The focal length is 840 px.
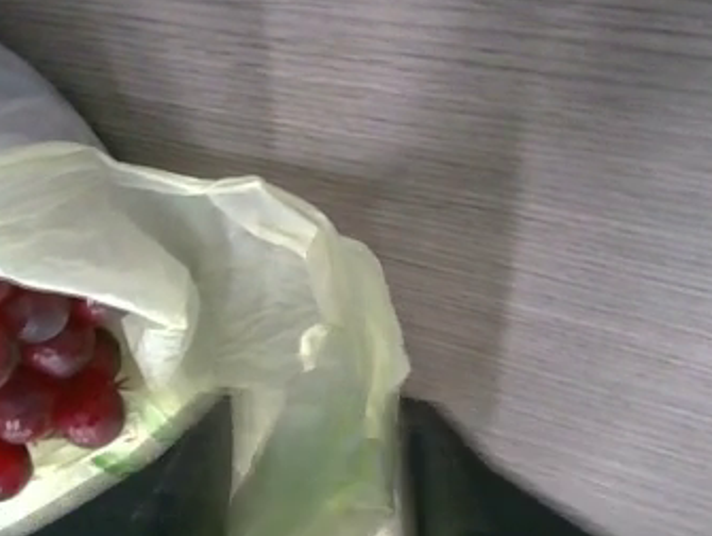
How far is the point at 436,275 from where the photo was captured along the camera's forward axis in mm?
223

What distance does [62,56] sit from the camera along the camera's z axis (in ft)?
0.781

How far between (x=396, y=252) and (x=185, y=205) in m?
0.061

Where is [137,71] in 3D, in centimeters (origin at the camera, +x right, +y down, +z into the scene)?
(-6.0, -5.4, 22.9)

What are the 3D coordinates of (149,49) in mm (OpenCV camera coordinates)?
(-55, -58, 223)

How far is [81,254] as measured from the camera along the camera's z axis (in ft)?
0.677

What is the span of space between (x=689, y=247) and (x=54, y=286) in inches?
5.81

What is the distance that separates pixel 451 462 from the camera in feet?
0.349

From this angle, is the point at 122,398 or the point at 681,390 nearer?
the point at 681,390

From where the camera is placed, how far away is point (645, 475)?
0.231m

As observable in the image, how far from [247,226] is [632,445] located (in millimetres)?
122

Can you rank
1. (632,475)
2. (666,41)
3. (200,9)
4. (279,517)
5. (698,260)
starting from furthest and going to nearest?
(632,475) → (200,9) → (698,260) → (666,41) → (279,517)

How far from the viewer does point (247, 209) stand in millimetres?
229

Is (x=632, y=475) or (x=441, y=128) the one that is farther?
(x=632, y=475)

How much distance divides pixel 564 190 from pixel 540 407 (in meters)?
0.071

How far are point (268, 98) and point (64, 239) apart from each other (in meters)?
0.062

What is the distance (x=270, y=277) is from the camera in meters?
0.246

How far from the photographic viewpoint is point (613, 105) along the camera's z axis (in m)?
0.175

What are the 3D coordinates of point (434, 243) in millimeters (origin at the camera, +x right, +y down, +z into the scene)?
(20, -6, 217)

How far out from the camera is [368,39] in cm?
19.2

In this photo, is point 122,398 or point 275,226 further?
point 122,398

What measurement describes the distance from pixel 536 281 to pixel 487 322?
2.1 cm

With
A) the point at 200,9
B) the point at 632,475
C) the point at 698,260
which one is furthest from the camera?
the point at 632,475
